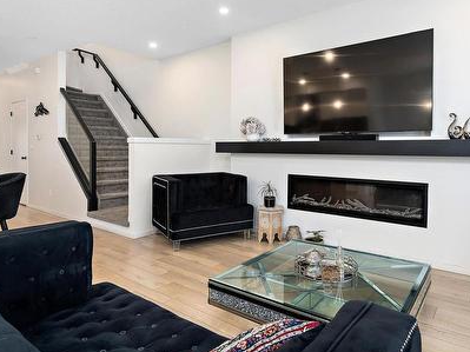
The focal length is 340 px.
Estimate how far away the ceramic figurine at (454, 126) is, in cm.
320.7
